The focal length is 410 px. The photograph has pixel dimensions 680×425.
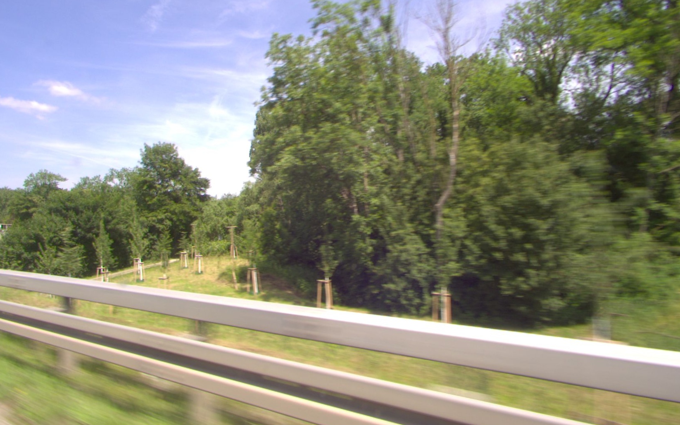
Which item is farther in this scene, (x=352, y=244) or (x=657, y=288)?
(x=352, y=244)

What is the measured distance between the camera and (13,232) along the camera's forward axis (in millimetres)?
39990

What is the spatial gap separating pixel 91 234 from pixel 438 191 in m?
41.2

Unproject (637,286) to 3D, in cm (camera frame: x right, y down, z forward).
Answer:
(1300, 314, 1813)

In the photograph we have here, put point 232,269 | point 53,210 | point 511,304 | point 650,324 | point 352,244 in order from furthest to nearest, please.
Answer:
point 53,210 > point 232,269 > point 352,244 > point 511,304 > point 650,324

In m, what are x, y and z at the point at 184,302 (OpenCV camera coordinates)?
(-10.49, 5.85, 26.89)

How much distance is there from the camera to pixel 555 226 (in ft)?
56.1

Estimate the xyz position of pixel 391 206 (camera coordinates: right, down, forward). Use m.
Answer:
(2.69, -0.28, 21.53)

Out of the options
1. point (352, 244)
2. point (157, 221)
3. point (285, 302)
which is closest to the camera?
point (285, 302)

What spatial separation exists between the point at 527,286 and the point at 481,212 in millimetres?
6115

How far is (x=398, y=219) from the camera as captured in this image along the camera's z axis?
21.3 m

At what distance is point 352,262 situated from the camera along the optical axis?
3410cm

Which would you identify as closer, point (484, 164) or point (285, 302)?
point (484, 164)

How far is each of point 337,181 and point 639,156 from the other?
19.0 meters

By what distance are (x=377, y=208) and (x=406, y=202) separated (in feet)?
40.4

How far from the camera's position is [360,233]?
2992 centimetres

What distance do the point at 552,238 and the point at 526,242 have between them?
1.20m

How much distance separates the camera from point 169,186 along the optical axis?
5970 cm

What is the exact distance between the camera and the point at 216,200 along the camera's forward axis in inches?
2451

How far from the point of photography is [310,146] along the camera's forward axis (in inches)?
888

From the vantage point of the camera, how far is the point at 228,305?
83.3 feet

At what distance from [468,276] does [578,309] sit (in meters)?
5.14

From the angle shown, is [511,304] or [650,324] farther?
[511,304]
